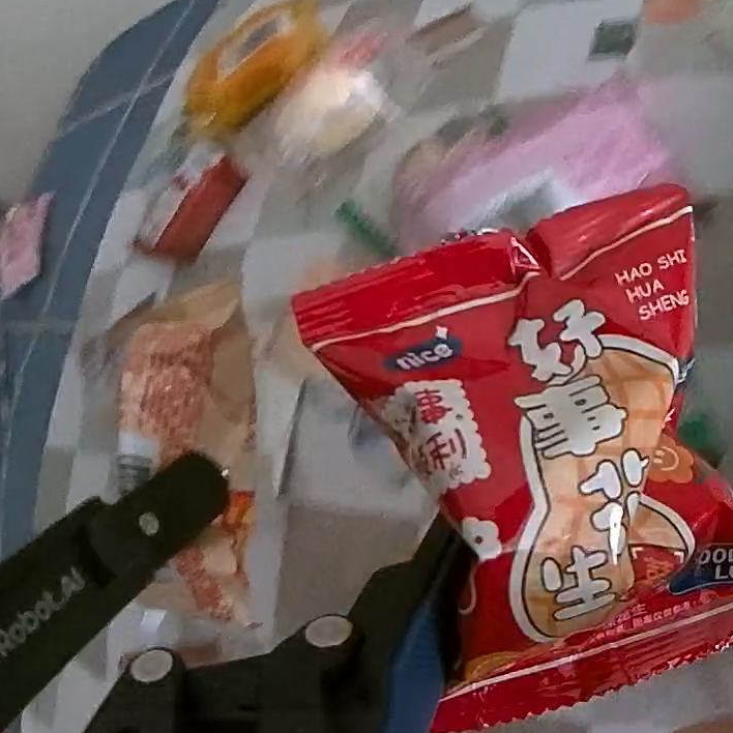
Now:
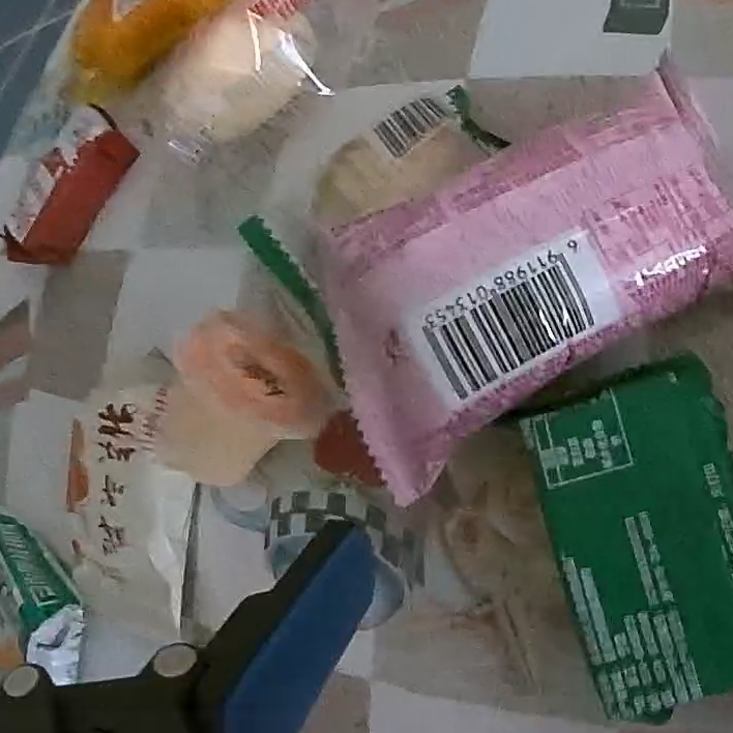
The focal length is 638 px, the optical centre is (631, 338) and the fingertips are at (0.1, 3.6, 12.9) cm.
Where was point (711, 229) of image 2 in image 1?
[638, 170]
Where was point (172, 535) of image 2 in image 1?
[278, 431]
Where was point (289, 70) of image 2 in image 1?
[367, 104]
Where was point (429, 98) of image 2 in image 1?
[468, 115]
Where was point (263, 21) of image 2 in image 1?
[345, 70]
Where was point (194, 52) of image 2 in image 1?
[294, 96]
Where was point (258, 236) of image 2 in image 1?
[350, 215]
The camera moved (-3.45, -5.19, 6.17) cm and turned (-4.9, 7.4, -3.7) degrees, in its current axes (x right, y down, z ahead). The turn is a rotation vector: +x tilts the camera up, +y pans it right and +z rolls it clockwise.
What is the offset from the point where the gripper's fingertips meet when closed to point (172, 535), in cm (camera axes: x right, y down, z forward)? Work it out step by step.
Same point in image 1: (278, 431)
Lens distortion: too large to triangulate
Estimated depth ≈ 14.5 cm
Right of the camera ≈ -13.5 cm
Down from the camera ≈ 5.8 cm
From the fingertips = (right, down, depth) - fingertips = (-13.5, 5.8, 14.5) - (0.1, 3.6, 12.9) = (-13.6, 2.2, 1.6) cm
Between the fingers? no
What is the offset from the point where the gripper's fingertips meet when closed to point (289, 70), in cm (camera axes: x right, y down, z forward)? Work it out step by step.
Same point in image 1: (367, 104)
Lens distortion: significant, but it mostly cancels in the depth
Without the rotation = (367, 104) rotated by (4.9, -7.4, 3.7) degrees = (271, 0)
Parallax in y = 0 - 70 = -70 px
Pixels from centre = 0 - 338 = -338 px
Depth = (focal length · move down - pixels from centre · move ahead) / parallax = (638 · (-5.19) - (-338) · 6.17) / (-70) = (-3311.22 - (-2085.46)) / (-70) = -1225.76 / (-70) = 17.5 cm
Right of the camera ≈ -11.3 cm
Down from the camera ≈ -8.9 cm
From the fingertips = (right, down, depth) - fingertips = (-11.3, -8.9, 17.5) - (0.1, 3.6, 12.9) = (-11.4, -12.5, 4.6) cm
Between the fingers? no
